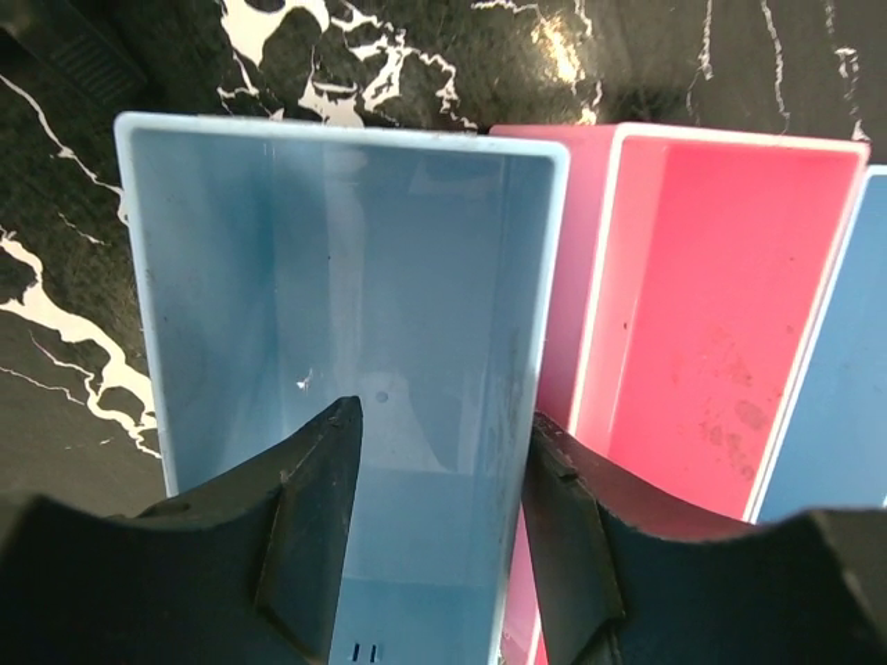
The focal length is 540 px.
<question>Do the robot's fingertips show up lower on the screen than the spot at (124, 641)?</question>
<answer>No.</answer>
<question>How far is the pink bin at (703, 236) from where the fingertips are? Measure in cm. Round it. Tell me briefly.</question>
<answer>Distance is 11 cm.</answer>
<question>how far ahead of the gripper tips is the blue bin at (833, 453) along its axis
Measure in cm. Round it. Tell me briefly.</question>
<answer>Close to 2 cm.</answer>
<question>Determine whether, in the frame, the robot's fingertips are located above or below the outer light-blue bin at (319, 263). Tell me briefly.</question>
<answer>In the frame, the robot's fingertips are below the outer light-blue bin at (319, 263).</answer>
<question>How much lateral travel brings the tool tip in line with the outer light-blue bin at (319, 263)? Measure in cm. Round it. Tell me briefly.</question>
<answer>Should be 4 cm left.</answer>
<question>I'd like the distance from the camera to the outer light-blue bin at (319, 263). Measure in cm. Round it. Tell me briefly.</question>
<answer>17 cm.</answer>
